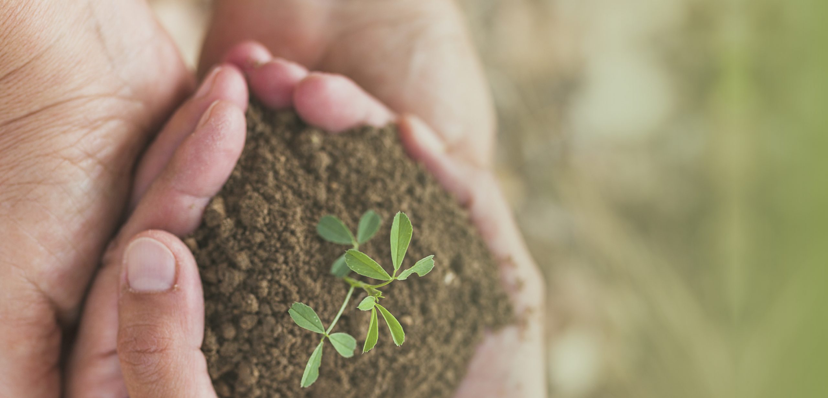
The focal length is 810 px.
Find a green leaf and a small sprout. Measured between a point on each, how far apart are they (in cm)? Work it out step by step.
Green leaf: pixel (400, 239), depth ≈ 19.5 cm
Small sprout: pixel (373, 291), depth ≈ 21.1 cm
Offset in the image plane ≈ 1.6 cm
Depth offset = 21.1 − 19.5 = 1.6 cm
Total distance = √(offset in the image plane² + depth offset²) = √(1.6² + 1.6²) = 2.3 cm
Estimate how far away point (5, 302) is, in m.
0.219
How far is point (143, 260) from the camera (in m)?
0.208
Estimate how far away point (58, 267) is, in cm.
22.6
